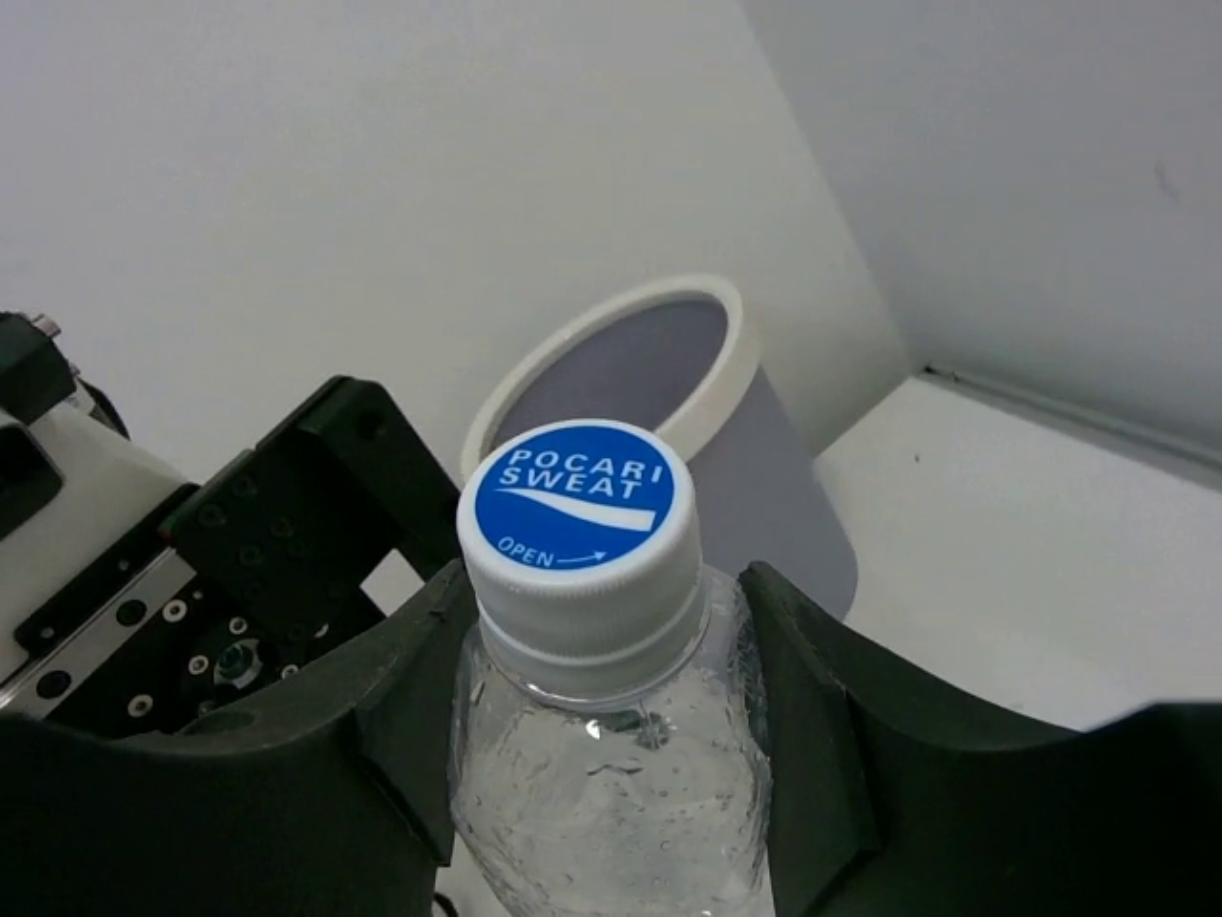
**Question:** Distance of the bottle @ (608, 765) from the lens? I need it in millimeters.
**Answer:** Estimated at 112 millimeters.

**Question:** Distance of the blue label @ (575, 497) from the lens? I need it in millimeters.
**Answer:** Estimated at 103 millimeters.

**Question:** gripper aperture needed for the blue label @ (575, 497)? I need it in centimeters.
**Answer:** It measures about 2.8 centimeters.

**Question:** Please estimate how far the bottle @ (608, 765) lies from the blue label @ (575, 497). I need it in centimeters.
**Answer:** Estimated: 4.2 centimeters.

